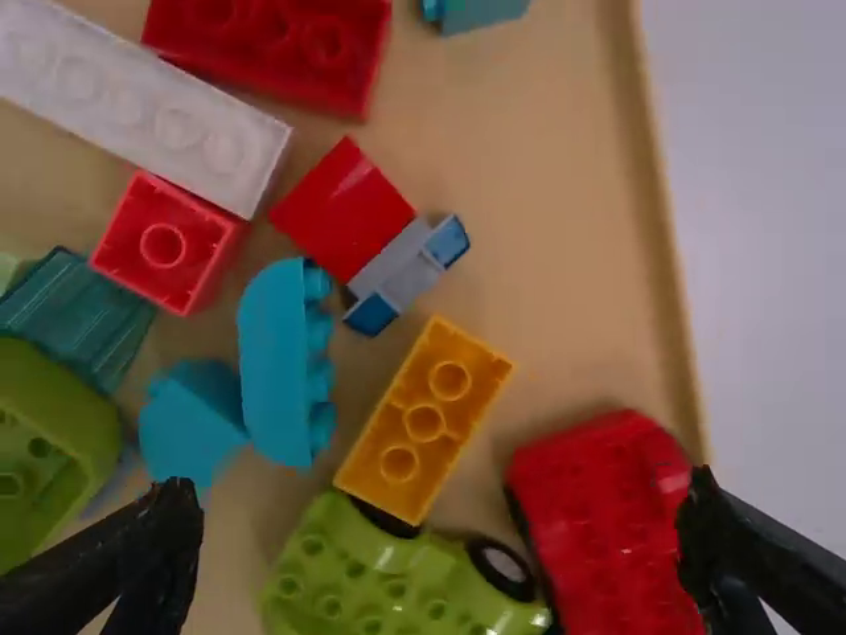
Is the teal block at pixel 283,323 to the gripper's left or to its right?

left

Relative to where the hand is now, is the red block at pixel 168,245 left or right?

left

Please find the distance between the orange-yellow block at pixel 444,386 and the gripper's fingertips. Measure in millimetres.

71 millimetres

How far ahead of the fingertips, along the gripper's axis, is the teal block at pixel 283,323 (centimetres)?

6.3 centimetres

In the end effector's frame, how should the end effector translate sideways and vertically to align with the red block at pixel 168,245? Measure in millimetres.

left: 79 millimetres, up: 26 millimetres

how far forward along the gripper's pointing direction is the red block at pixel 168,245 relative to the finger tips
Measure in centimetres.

7.7 centimetres

